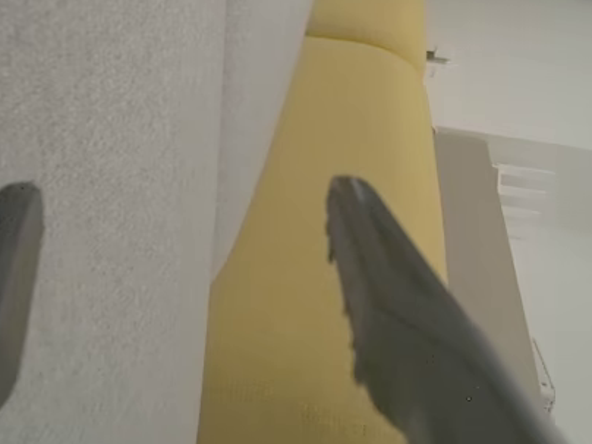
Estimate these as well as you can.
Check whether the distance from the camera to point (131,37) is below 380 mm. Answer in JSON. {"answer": true}
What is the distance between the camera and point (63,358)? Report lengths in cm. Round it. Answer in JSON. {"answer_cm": 22}
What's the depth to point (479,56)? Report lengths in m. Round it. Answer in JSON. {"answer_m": 2.61}
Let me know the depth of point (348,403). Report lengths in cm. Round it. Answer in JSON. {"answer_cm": 88}
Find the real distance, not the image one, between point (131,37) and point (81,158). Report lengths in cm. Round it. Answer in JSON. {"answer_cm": 5}
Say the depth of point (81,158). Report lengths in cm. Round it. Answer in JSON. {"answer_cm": 20}
